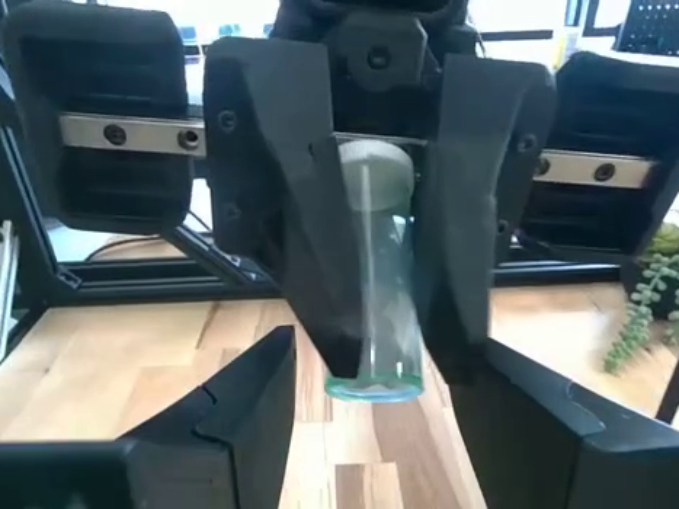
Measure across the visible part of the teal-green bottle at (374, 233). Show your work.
Real size ≈ 6.0 cm
Endpoints: (374, 140), (374, 402)
Size in pixels = 402 − 140 = 262 px
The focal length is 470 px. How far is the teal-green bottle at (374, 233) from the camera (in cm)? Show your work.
Distance from the camera = focal length × real size / size in pixels = 470 × 6.0 / 262 = 10.8 cm
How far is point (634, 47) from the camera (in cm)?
180.3
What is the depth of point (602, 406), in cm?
6.7
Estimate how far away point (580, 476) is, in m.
0.058
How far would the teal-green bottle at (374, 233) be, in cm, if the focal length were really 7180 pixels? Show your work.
Distance from the camera = focal length × real size / size in pixels = 7180 × 6.0 / 262 = 164.4 cm
